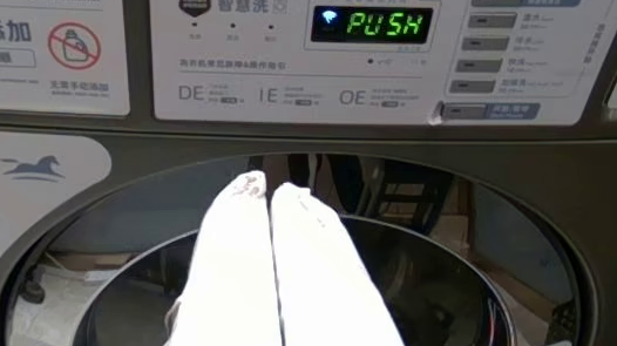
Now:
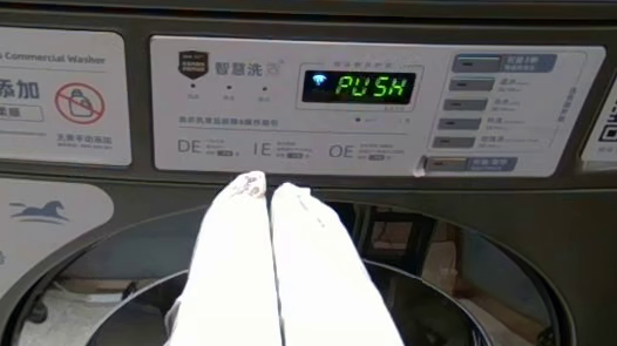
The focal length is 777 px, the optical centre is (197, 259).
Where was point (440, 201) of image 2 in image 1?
[456, 153]
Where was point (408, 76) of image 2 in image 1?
[424, 12]
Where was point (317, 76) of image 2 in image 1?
[327, 13]
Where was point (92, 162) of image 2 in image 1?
[88, 112]
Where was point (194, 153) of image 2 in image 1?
[196, 100]
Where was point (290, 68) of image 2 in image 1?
[298, 4]
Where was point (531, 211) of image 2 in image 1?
[554, 165]
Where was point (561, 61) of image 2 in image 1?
out of view
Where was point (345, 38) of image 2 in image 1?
out of view
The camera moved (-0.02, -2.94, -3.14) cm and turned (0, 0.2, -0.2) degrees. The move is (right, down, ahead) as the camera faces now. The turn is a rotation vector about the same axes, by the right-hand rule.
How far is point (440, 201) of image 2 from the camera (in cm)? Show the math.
Match in image 1: (456, 153)
Lens distortion: small
Without the rotation = (456, 153) rotated by (0, -0.2, 0.2) degrees = (453, 154)
Disparity in y = 154 - 201 = -47 px
Pixels from centre = 154 - 259 = -105 px
Depth = (focal length * move down - pixels from centre * move ahead) / disparity = (777 * (-2.94) - (-105) * (-3.14)) / (-47) = (-2284.38 - 329.7) / (-47) = -2614.08 / (-47) = 55.6 cm
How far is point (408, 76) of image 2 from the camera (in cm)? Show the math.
Match in image 1: (424, 12)
Lens distortion: small
Without the rotation = (424, 12) rotated by (0, -0.2, 0.2) degrees = (422, 13)
Disparity in y = 13 - 76 = -63 px
Pixels from centre = 13 - 259 = -246 px
Depth = (focal length * move down - pixels from centre * move ahead) / disparity = (777 * (-2.94) - (-246) * (-3.14)) / (-63) = (-2284.38 - 772.44) / (-63) = -3056.82 / (-63) = 48.5 cm
